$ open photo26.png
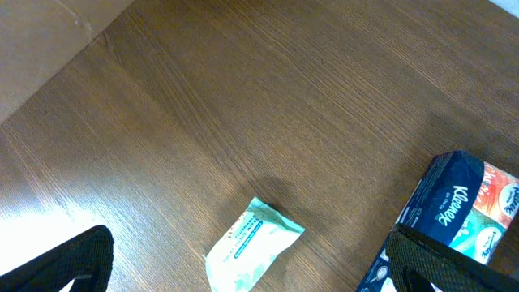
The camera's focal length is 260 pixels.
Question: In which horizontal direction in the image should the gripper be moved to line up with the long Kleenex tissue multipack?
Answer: Right

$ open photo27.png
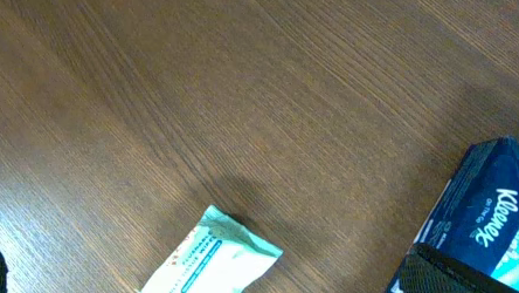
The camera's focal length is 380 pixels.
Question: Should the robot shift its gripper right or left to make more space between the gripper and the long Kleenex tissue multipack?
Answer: Left

